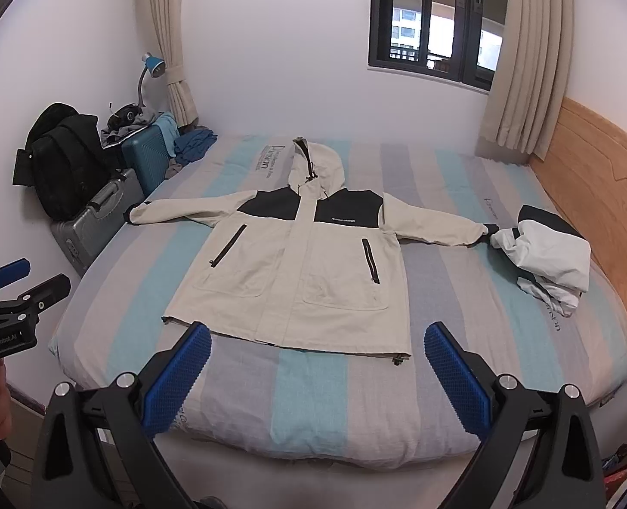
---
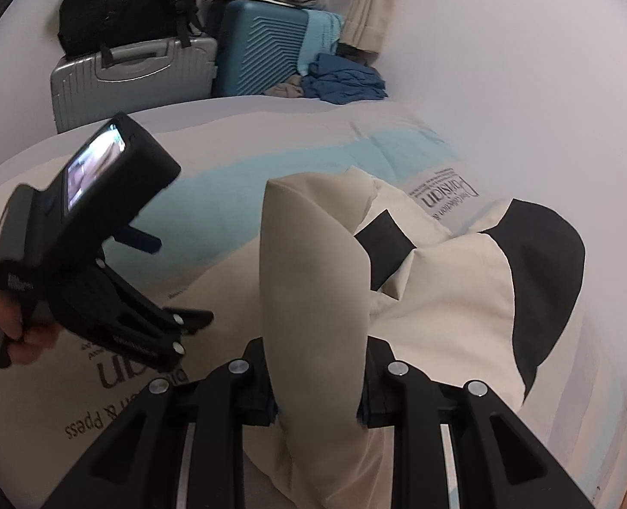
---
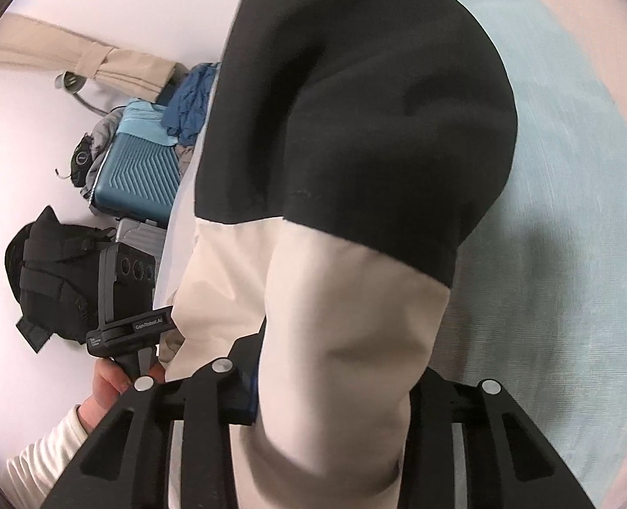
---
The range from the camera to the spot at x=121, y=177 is 650 mm.
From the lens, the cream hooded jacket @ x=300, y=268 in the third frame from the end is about 707 mm away.
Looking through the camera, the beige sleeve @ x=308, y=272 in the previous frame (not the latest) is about 69 mm away.
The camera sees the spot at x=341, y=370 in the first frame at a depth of 510 mm.
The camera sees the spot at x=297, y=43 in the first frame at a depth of 1006 mm.
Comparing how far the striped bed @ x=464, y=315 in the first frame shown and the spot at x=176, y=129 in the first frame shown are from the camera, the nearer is the striped bed @ x=464, y=315 in the first frame shown.
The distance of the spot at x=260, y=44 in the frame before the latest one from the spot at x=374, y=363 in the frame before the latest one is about 768 mm.
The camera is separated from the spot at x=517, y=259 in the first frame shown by 605 mm.
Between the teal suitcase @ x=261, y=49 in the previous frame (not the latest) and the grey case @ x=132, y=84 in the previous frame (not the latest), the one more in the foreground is the grey case.
